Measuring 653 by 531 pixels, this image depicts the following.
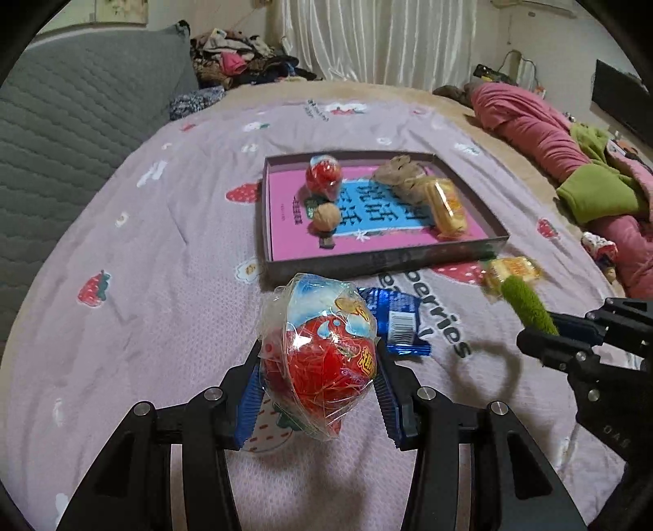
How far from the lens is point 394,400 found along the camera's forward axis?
77 millimetres

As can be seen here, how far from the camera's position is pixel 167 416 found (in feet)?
0.210

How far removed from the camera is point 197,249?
0.885ft

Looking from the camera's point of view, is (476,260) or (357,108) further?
(357,108)

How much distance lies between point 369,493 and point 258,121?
73.3 centimetres

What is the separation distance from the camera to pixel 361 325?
0.094 m

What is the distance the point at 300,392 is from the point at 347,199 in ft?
0.977

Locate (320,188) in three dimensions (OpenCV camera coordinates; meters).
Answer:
(-0.002, -0.116, 0.306)

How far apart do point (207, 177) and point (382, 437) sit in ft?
1.422

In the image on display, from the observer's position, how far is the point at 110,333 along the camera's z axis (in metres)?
0.187

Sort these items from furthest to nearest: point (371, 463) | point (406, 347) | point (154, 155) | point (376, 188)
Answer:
point (154, 155)
point (376, 188)
point (406, 347)
point (371, 463)

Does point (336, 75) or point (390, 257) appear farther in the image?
point (336, 75)

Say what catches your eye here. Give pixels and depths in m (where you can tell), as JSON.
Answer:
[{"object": "yellow snack pack", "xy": [449, 206], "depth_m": 0.274}, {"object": "walnut", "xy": [327, 217], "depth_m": 0.276}, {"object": "grey quilted headboard", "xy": [73, 123]}, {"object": "pink floor", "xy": [282, 245], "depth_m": 0.277}]

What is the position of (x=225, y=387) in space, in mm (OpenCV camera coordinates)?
(-35, 39, 80)

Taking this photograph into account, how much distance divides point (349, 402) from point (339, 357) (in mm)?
20

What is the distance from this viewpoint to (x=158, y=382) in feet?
0.550

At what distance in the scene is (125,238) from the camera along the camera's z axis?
276 mm

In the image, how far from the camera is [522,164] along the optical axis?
520 mm
